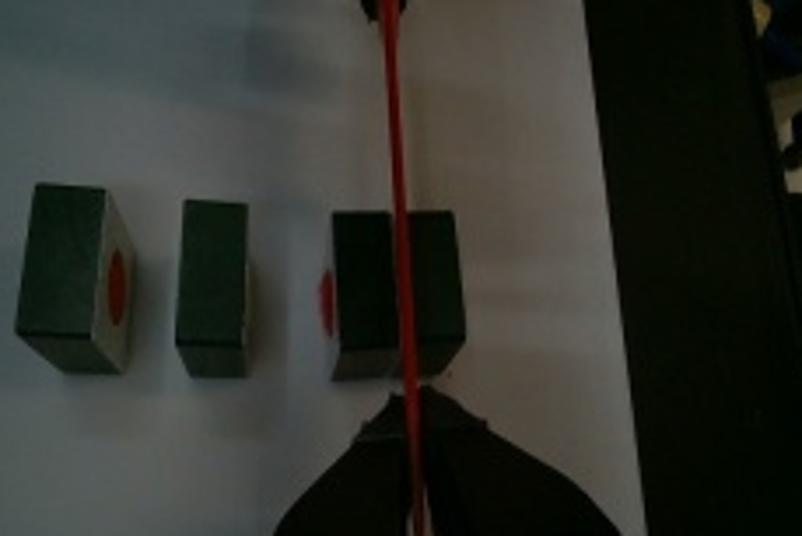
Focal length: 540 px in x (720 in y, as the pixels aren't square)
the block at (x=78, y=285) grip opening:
3 centimeters
